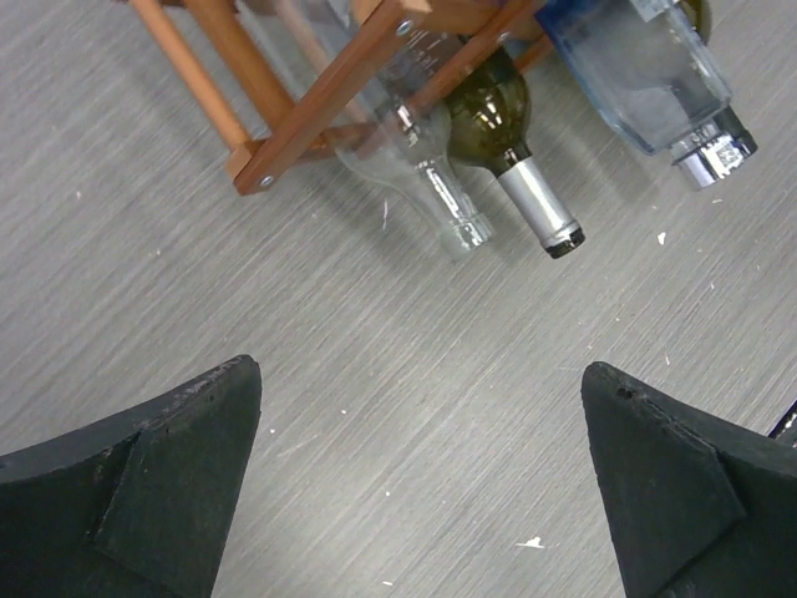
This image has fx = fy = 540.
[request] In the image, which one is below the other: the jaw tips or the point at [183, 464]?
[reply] the point at [183, 464]
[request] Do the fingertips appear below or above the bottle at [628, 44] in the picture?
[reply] below
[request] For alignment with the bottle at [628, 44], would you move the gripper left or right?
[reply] right
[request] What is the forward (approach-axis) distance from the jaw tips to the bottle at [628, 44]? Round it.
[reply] 21 cm
